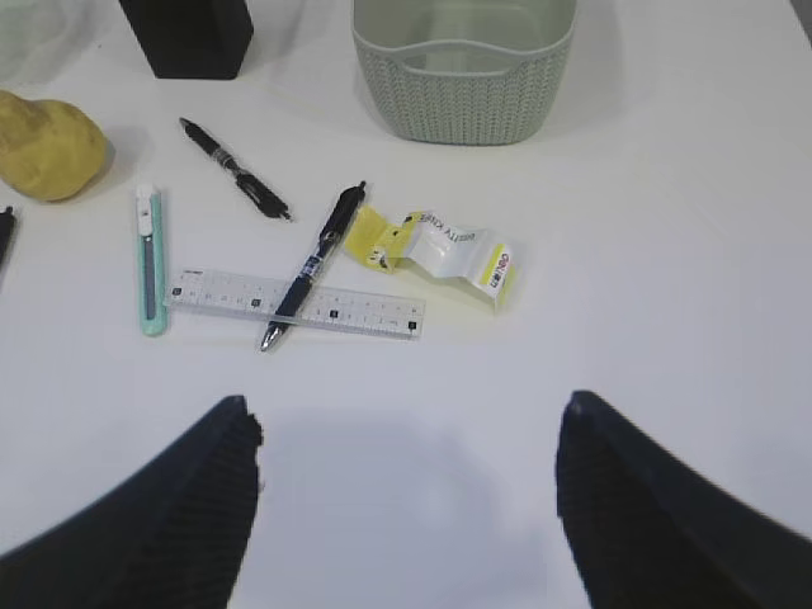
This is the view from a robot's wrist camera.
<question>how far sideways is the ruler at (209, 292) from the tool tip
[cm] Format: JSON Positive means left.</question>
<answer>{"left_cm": 11.7}</answer>
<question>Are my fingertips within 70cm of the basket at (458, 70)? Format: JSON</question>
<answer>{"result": true}</answer>
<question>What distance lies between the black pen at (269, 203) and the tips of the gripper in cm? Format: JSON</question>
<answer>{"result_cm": 34.9}</answer>
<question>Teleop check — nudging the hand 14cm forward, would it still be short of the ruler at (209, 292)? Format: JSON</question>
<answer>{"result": true}</answer>
